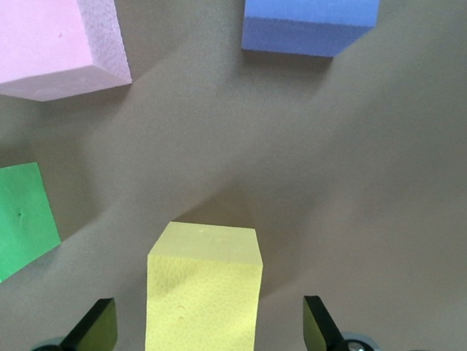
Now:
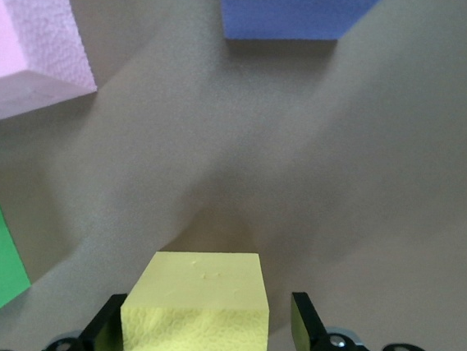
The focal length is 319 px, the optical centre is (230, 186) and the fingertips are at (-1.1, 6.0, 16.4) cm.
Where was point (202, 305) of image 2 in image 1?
[210, 258]
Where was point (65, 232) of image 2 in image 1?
[94, 199]
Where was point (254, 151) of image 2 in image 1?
[257, 143]
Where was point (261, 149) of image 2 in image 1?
[264, 142]
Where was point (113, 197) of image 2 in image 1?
[137, 173]
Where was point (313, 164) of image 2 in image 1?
[306, 158]
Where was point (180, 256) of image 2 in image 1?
[190, 225]
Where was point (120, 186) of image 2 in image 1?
[144, 164]
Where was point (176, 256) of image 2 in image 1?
[187, 226]
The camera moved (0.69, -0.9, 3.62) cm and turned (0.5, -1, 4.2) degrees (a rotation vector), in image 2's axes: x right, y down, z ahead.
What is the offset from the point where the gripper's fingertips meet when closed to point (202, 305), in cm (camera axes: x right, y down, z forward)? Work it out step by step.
Same point in image 1: (210, 258)
Lens distortion: small
With the camera's turn undone = (210, 258) rotated by (-0.5, 1, -4.2) degrees = (221, 262)
Disparity in y = 262 − 305 = -43 px
Pixels from centre = 262 − 186 = 76 px
Depth = (focal length × move down − pixels from centre × move ahead) / disparity = (319 × (-0.9) − 76 × 3.62) / (-43) = (-287.1 − 275.12) / (-43) = -562.22 / (-43) = 13.1 cm
Right of the camera = (x − centre x) × depth / focal length = (202 − 230) × 13.1 / 319 = -1.1 cm
Down from the camera = (y − centre y) × depth / focal length = (305 − 186) × 13.1 / 319 = 4.9 cm
From the fingertips = (right, down, depth) − fingertips = (-1.1, 4.9, 13.1) − (-1.1, 6.0, 16.4) = (0.0, -1.1, -3.3) cm
Would closing now pinch that exact spot? maybe
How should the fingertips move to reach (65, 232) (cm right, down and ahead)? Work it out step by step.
Same point in image 1: (94, 199)
Lens distortion: small
With the camera's turn undone = (94, 199) rotated by (-0.5, 1, -4.2) degrees = (102, 211)
Disparity in x = 102 − 65 = 37 px
Pixels from centre = 102 − 230 = -128 px
Depth = (focal length × move right − pixels from centre × move ahead) / disparity = (319 × 0.69 − (-128) × 3.62) / 37 = (220.11 − (-463.36)) / 37 = 683.47 / 37 = 18.5 cm
Right of the camera = (x − centre x) × depth / focal length = (65 − 230) × 18.5 / 319 = -9.6 cm
Down from the camera = (y − centre y) × depth / focal length = (232 − 186) × 18.5 / 319 = 2.7 cm
From the fingertips = (right, down, depth) − fingertips = (-9.6, 2.7, 18.5) − (-1.1, 6.0, 16.4) = (-8.5, -3.3, 2.1) cm
Would closing now pinch that exact spot? no
